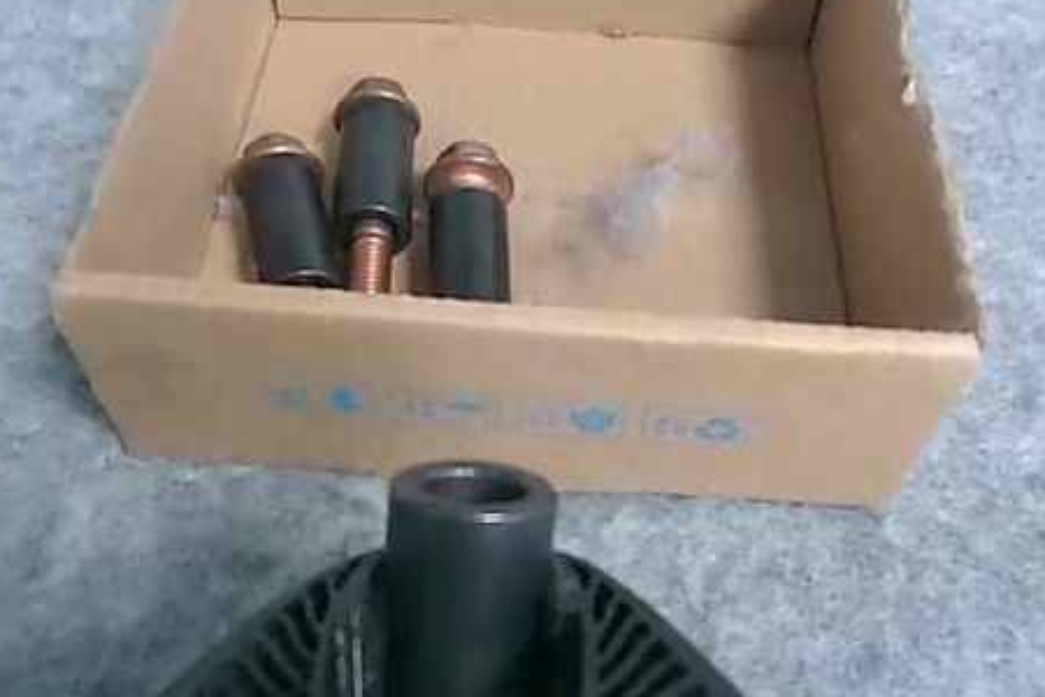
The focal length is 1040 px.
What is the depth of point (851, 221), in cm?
23.9
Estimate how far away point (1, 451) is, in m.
0.207
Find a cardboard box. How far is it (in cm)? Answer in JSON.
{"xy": [665, 31], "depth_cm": 28.9}
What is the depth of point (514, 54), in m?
0.285
